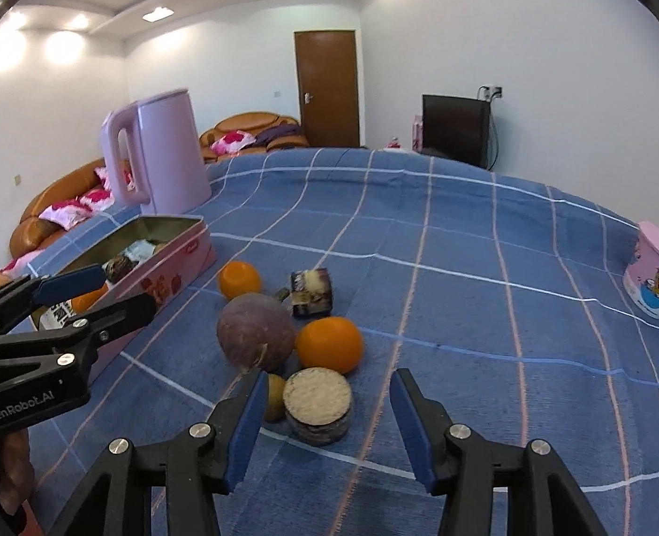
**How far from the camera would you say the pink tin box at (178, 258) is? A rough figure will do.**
Approx. 24 centimetres

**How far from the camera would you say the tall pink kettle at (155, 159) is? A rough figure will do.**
Approx. 38 centimetres

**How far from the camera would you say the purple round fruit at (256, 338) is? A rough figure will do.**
Approx. 15 centimetres

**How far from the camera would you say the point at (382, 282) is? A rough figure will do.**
Approx. 24 centimetres

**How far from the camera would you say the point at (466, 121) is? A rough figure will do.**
Approx. 138 centimetres

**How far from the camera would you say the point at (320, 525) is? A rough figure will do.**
Approx. 9 centimetres

